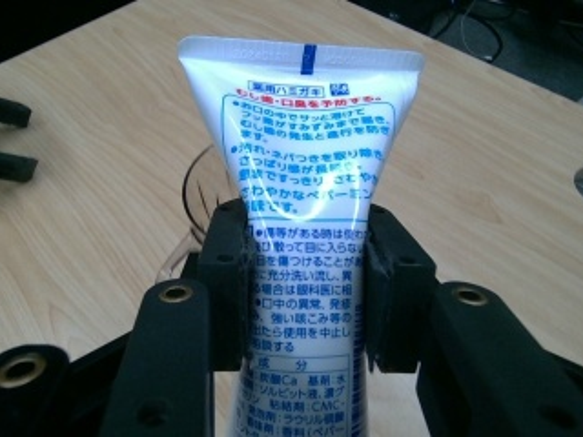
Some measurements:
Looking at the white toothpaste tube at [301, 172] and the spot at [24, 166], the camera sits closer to the white toothpaste tube at [301, 172].
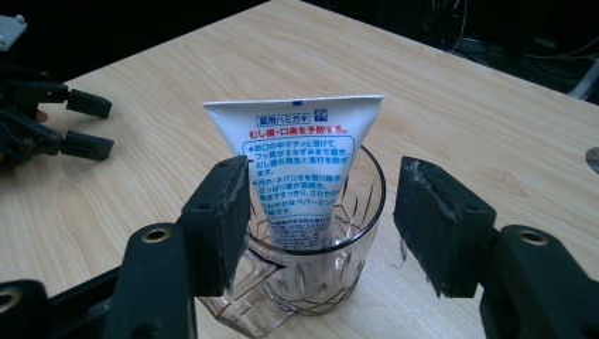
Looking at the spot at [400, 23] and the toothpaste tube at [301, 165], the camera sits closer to the toothpaste tube at [301, 165].
